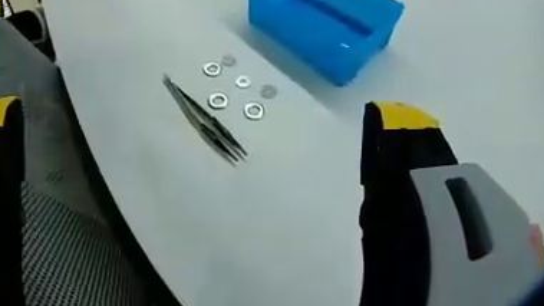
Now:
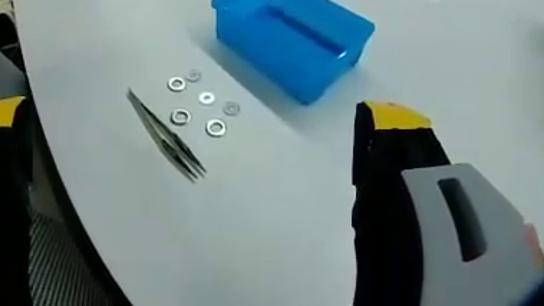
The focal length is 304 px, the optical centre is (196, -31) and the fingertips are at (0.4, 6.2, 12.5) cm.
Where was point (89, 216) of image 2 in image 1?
[129, 206]
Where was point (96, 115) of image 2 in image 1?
[133, 103]
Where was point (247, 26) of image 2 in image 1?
[279, 11]
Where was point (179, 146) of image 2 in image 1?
[219, 129]
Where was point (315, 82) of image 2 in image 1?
[347, 64]
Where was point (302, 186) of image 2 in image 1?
[340, 166]
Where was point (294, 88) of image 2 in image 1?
[328, 70]
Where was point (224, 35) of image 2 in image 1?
[257, 19]
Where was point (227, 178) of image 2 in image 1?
[266, 160]
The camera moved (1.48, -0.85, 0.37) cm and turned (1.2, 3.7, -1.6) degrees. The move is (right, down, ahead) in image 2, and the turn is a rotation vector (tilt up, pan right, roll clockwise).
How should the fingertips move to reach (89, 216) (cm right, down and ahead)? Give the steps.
Match in image 1: (129, 206)
Lens distortion: too large to triangulate
Depth by eye ~ 16.4 cm
Right of the camera ~ -8.1 cm
Down from the camera ~ 18.8 cm
Offset = (right, down, depth) - fingertips = (-8.1, 18.8, 16.4) - (0.4, 6.2, 12.5) = (-8.5, 12.6, 3.9) cm
Between the fingers? no
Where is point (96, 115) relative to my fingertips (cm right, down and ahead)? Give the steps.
Match in image 1: (133, 103)
Lens distortion: too large to triangulate
Depth by eye ~ 26.2 cm
Right of the camera ~ -9.7 cm
Down from the camera ~ 14.3 cm
Offset = (right, down, depth) - fingertips = (-9.7, 14.3, 26.2) - (0.4, 6.2, 12.5) = (-10.1, 8.1, 13.7) cm
Between the fingers? no
